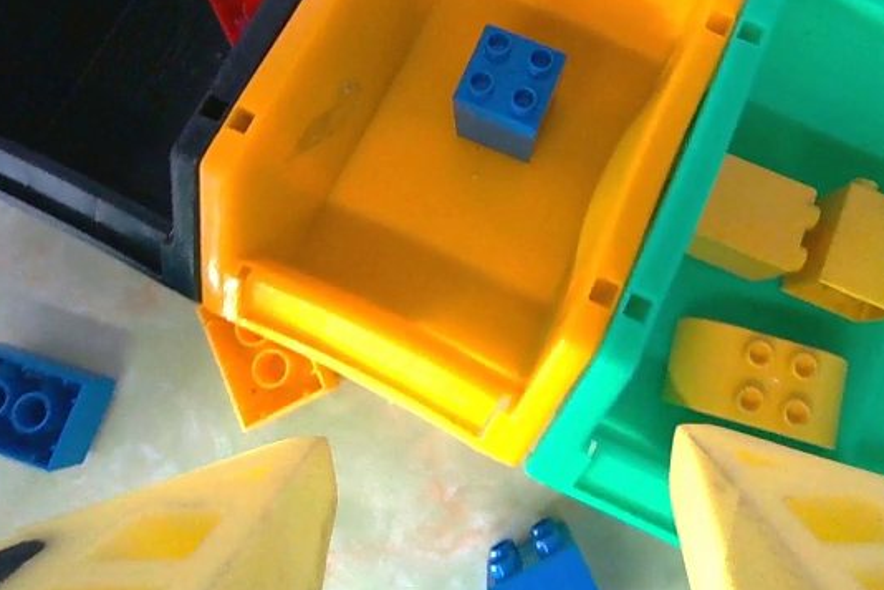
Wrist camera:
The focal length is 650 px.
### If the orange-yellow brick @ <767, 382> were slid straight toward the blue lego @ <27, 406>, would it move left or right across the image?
left

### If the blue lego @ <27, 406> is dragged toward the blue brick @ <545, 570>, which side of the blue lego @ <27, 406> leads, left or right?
right

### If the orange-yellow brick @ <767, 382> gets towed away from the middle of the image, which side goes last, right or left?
left

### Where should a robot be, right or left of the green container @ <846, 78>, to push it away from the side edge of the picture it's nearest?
right

